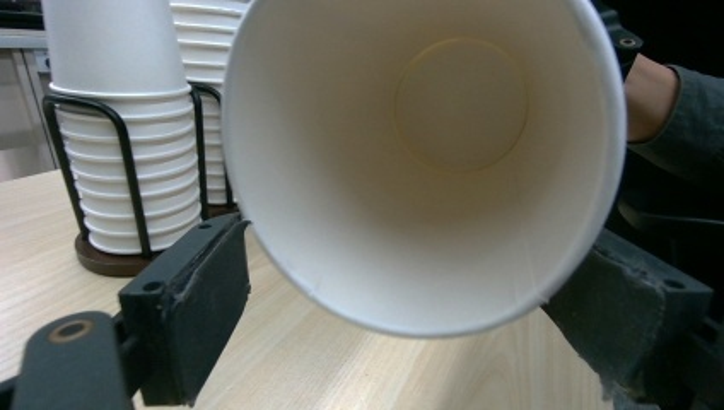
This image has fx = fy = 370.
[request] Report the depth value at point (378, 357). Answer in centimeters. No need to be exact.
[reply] 23 centimeters.
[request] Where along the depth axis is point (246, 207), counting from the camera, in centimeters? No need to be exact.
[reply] 9 centimeters.
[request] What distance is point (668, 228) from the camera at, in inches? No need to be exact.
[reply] 11 inches.
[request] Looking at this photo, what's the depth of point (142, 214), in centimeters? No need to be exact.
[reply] 27 centimeters.
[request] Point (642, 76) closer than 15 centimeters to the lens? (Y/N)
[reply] N.
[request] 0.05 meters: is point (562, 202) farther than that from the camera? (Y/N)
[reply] Y.
